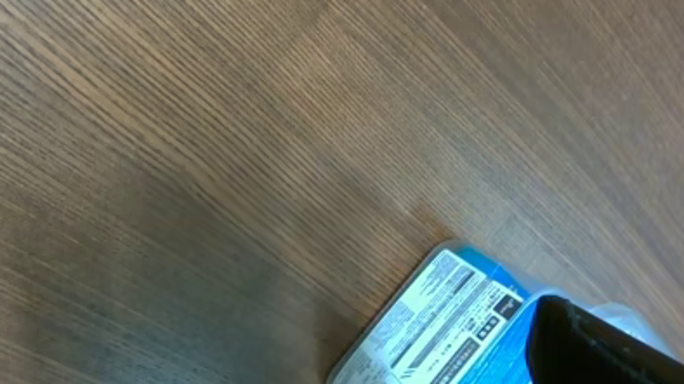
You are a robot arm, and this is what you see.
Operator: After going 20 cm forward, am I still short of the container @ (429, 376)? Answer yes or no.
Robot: no
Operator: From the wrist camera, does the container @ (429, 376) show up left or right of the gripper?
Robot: right
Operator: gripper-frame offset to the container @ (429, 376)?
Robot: right: 8.0 cm, down: 14.9 cm, forward: 11.4 cm
